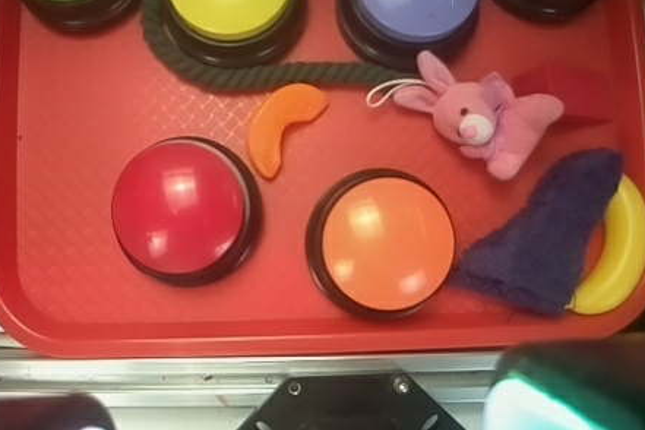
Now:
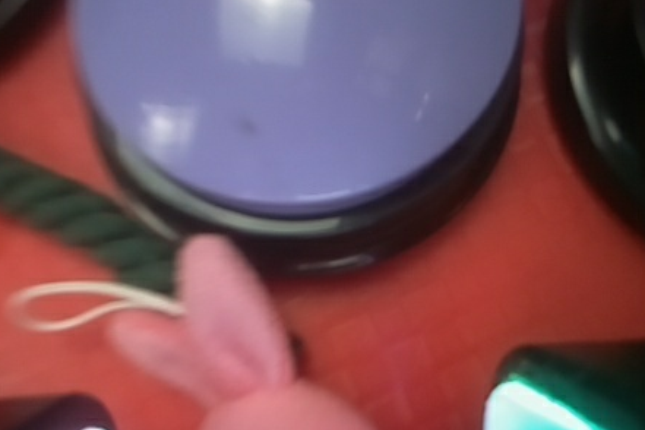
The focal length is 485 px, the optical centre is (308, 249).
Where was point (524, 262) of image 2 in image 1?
[497, 40]
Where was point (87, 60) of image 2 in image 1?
[377, 15]
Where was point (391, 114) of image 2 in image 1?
[458, 2]
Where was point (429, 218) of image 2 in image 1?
[469, 31]
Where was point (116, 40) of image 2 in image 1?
[383, 7]
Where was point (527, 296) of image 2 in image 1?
[502, 49]
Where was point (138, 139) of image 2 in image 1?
[401, 29]
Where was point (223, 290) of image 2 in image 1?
[431, 63]
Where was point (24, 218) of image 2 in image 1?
[345, 81]
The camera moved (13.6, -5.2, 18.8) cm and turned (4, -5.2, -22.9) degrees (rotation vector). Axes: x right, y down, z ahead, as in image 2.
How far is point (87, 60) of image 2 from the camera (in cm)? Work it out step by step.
In image 1: (377, 15)
Lens distortion: too large to triangulate
Estimated depth ≈ 7.0 cm
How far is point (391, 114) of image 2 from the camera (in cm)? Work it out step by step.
In image 1: (458, 2)
Lens distortion: too large to triangulate
Estimated depth ≈ 6.8 cm
